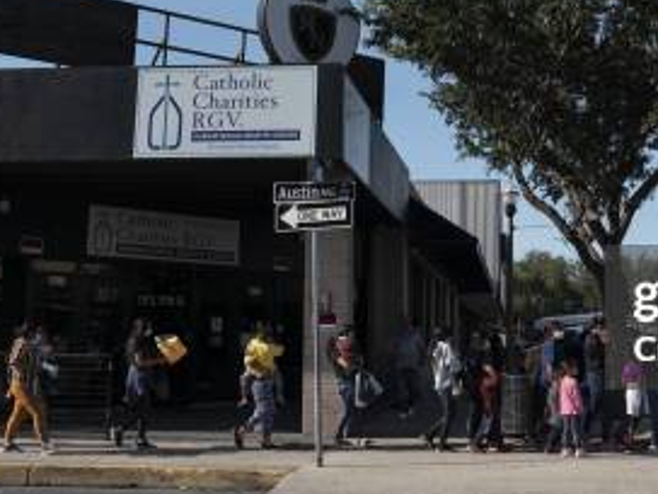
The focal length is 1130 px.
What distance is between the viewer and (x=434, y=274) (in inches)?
1451

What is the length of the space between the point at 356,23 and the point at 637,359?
7512 mm

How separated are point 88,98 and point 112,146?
2.52ft

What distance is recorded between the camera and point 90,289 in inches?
839

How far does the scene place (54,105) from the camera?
16335 millimetres

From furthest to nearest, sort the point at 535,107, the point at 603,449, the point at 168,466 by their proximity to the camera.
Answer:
the point at 535,107 → the point at 603,449 → the point at 168,466

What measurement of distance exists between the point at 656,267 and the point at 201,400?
31.9ft

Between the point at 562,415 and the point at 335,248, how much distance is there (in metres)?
3.91

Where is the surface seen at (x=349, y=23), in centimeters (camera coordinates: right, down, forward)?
(34, -379, 1906)

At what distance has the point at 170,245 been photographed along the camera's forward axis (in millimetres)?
22105

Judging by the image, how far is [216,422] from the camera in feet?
63.9

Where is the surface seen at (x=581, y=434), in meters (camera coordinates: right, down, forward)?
(3.40, 2.52, 15.17)

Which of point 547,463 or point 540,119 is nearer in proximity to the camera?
point 547,463

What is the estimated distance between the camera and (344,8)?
62.6ft

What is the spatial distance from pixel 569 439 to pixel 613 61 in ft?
21.2

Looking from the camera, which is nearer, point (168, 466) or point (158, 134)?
point (168, 466)

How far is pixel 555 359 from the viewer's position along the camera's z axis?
612 inches

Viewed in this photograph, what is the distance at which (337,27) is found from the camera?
1899cm

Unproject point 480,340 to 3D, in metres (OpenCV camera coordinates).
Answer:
(2.14, 1.31, 15.99)

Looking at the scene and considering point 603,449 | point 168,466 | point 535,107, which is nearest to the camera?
point 168,466

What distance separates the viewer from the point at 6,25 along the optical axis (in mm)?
19895

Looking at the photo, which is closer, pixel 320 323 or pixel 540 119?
pixel 320 323

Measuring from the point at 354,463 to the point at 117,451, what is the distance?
3175mm
